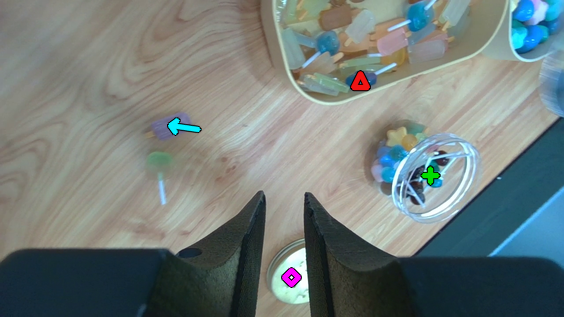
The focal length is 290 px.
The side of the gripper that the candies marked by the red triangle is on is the right.
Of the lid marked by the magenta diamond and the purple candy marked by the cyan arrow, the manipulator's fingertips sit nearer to the purple candy.
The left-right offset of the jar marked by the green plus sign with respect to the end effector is one hundred forty-four millimetres right.
